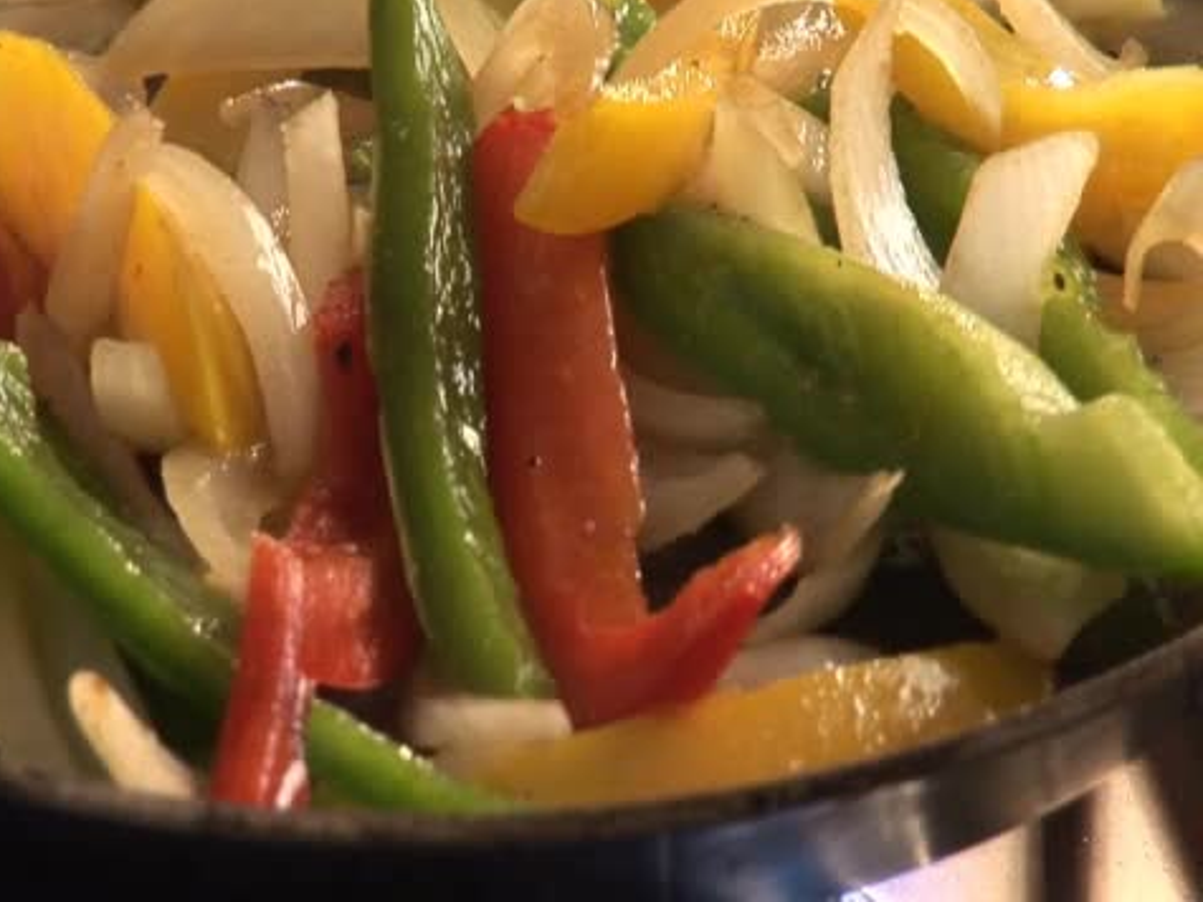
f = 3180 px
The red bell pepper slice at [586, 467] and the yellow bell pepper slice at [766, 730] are 1.5 inches apart.
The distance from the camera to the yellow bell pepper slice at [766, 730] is 12.5 inches.
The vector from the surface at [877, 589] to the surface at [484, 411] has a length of 2.0 inches.
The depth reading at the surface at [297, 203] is 14.5 inches.
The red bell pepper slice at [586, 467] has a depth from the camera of 13.4 inches.
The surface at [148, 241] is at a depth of 14.3 inches.
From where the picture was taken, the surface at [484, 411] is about 13.6 inches away.
